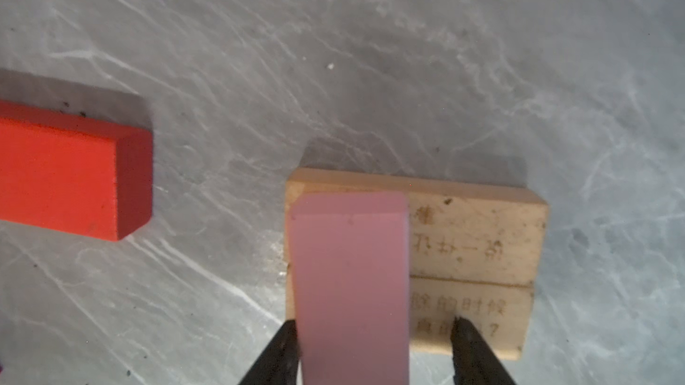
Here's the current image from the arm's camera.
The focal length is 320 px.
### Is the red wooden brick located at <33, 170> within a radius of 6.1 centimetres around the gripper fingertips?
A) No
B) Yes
A)

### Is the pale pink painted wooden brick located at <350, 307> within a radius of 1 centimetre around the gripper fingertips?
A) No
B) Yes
A)

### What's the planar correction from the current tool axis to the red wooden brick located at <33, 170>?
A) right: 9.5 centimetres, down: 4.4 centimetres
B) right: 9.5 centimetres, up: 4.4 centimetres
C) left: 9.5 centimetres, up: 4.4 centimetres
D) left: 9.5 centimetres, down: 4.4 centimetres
C)

